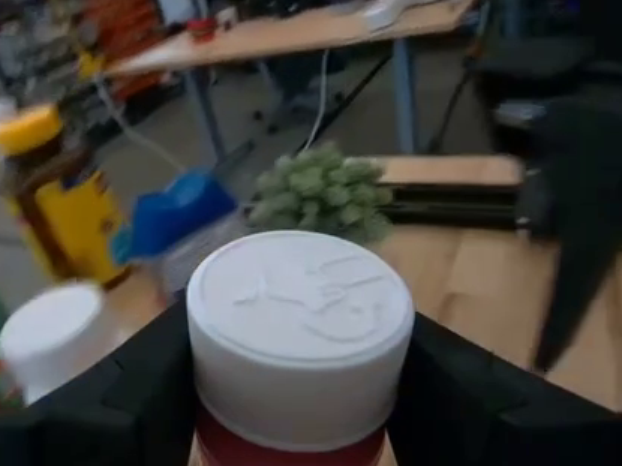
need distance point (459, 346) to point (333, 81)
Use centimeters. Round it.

Somewhere around 356cm.

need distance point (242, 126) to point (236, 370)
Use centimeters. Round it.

Somewhere around 336cm.

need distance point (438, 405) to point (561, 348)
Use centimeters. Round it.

Somewhere around 9cm.

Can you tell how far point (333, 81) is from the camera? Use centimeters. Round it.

Around 347cm.

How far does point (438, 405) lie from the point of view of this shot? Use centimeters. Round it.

The camera is 8cm from point (438, 405).

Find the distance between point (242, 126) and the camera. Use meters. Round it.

3.31m.

